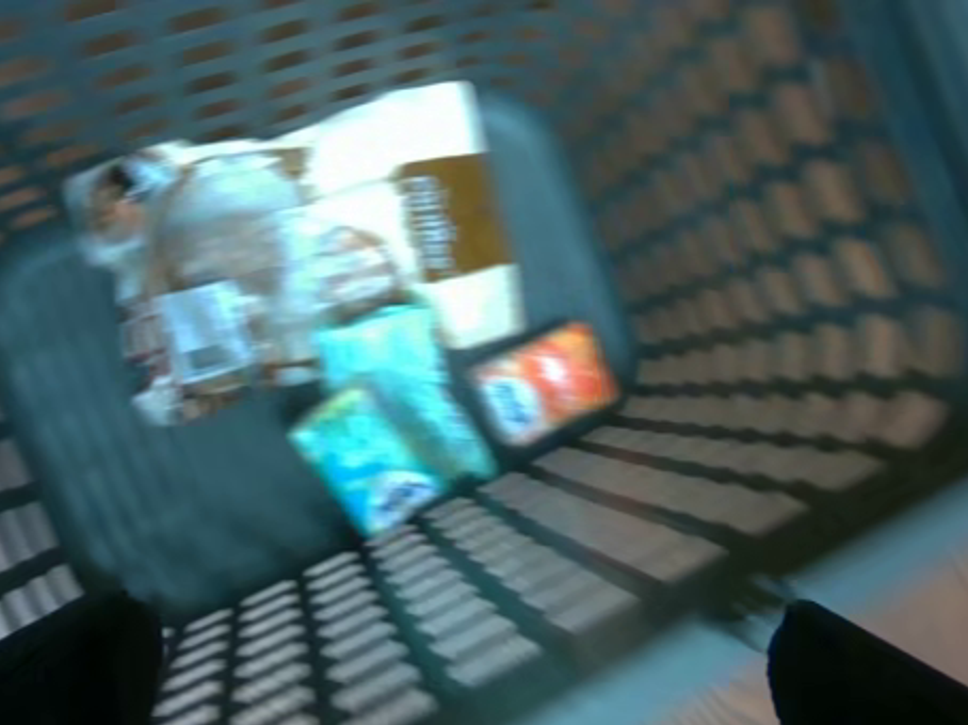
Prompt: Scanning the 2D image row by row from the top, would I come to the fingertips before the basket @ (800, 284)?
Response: No.

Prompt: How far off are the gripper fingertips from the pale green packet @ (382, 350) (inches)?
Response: 12.0 in from the fingertips.

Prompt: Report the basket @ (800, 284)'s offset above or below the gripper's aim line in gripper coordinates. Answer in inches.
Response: The up/down move of the end effector in its own frame that lines it up with the basket @ (800, 284) is 1.0 in down.

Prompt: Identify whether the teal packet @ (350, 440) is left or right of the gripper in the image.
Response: Going by the photo, left.

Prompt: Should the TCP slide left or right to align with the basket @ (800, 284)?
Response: Hmm, right.

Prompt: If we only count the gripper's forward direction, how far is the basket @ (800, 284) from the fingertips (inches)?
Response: The basket @ (800, 284) is 9.1 in ahead.

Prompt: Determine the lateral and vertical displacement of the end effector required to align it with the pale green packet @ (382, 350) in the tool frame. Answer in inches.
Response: It's 1.7 in to the left and 3.3 in down in the gripper's frame.

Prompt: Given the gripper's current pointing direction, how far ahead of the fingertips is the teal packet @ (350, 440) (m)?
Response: Around 0.248 m to go.

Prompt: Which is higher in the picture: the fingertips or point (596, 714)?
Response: The fingertips are higher in the picture.

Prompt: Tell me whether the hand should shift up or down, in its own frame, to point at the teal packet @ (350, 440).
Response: For pointing at the teal packet @ (350, 440), the required vertical shift in the gripper's frame is down.

